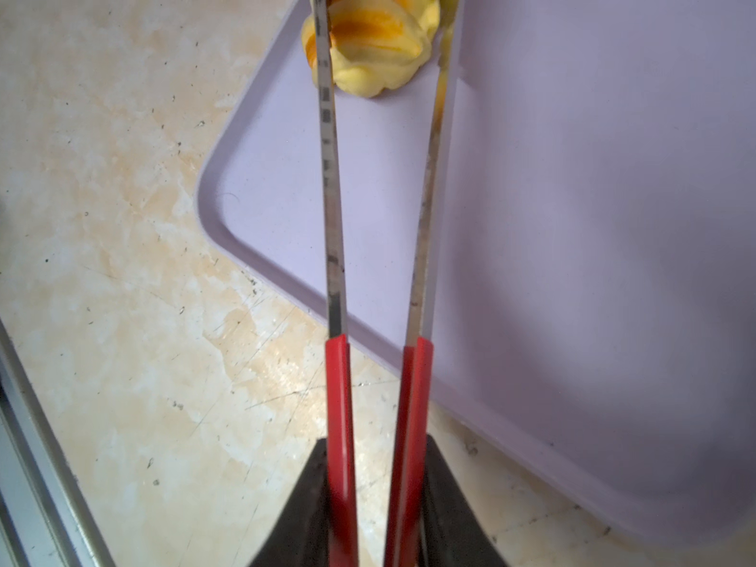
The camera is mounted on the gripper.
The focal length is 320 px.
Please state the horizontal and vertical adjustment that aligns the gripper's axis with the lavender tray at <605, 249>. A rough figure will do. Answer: You'd move 0.10 m right and 0.04 m up.
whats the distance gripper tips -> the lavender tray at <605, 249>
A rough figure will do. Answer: Distance from the fingertips to the lavender tray at <605, 249>: 0.12 m.
